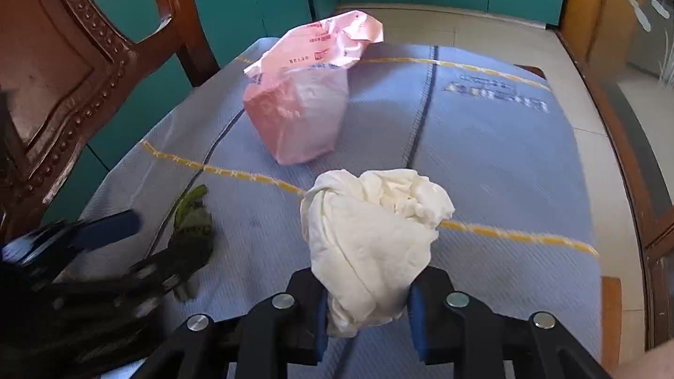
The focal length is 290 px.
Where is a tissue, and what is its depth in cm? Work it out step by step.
Location: (375, 240)
Edge pixels: (310, 261), (437, 230)
Apparent size = √((437 − 310)² + (261 − 230)²) = 131 px
Physical size ≈ 4.5 cm
Distance from the camera = focal length × physical size ÷ apparent size = 290 × 4.5 ÷ 131 = 10.0 cm
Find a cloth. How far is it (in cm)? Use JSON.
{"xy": [492, 160], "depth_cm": 17.9}
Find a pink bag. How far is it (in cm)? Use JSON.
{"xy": [299, 113], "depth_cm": 16.0}
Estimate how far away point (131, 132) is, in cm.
50.4
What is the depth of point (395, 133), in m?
0.205
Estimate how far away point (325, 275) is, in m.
0.087
